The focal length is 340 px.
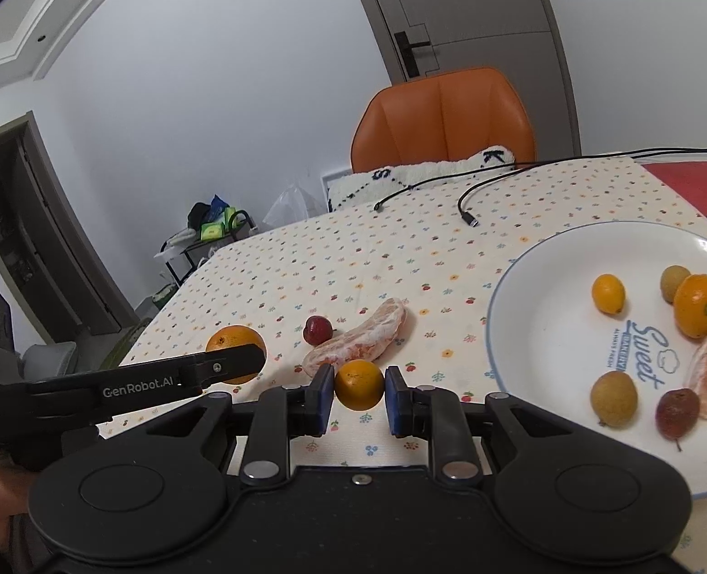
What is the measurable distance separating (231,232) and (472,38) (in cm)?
159.1

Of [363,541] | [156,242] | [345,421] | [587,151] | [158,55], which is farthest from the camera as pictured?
[156,242]

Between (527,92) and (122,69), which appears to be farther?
(122,69)

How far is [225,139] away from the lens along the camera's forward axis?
167.7 cm

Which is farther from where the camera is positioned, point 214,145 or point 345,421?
point 214,145

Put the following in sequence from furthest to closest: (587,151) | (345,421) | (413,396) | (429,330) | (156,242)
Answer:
(156,242) > (587,151) > (429,330) > (345,421) > (413,396)

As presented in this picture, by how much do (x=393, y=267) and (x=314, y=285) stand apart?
0.278ft

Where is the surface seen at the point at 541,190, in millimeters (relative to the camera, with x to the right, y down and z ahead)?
(233, -122, 364)

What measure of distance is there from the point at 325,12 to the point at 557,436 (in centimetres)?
179.0

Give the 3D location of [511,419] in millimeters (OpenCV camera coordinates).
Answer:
(39, 33, 74)

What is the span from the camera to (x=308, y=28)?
1284 millimetres

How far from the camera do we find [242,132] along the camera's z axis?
5.403 ft

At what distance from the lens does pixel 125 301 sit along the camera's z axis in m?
2.352

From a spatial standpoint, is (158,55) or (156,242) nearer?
(158,55)

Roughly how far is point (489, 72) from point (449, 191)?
470 millimetres

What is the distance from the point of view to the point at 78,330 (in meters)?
2.770

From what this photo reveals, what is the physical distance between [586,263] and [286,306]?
0.275m

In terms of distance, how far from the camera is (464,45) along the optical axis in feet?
3.990

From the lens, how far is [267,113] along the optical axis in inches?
61.99

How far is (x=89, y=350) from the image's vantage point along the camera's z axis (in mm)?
2428

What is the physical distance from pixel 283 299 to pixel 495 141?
2.025 feet

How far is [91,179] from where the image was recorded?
75.49 inches

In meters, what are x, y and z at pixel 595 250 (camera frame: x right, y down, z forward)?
(0.176, -0.027, 0.201)
